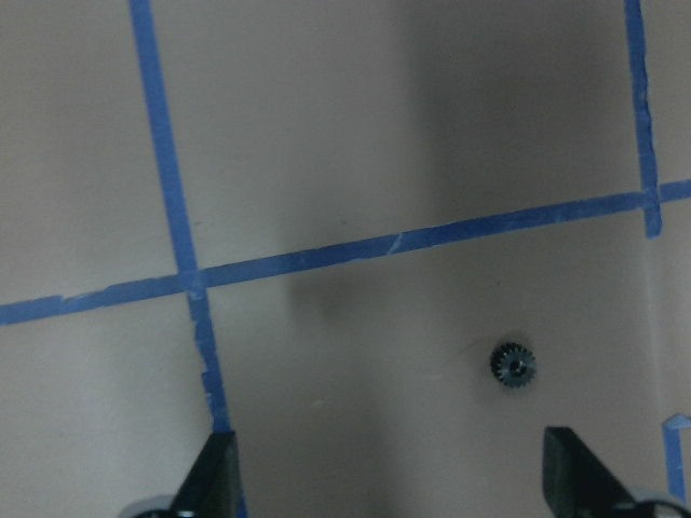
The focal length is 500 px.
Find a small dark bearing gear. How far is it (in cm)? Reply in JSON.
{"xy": [512, 362], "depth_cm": 26.5}
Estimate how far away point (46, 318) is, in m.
0.248
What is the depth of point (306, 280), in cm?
25.6
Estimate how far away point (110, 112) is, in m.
0.242
